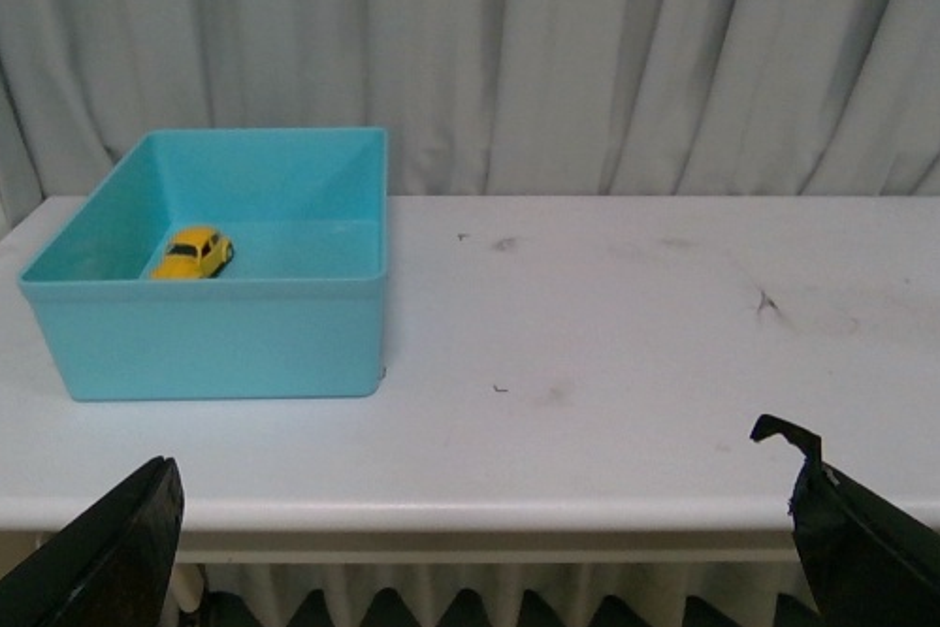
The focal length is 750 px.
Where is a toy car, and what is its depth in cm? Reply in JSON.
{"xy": [198, 251], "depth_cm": 64.2}
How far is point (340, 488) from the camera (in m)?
0.449
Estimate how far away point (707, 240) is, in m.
0.759
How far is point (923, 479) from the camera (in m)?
0.463
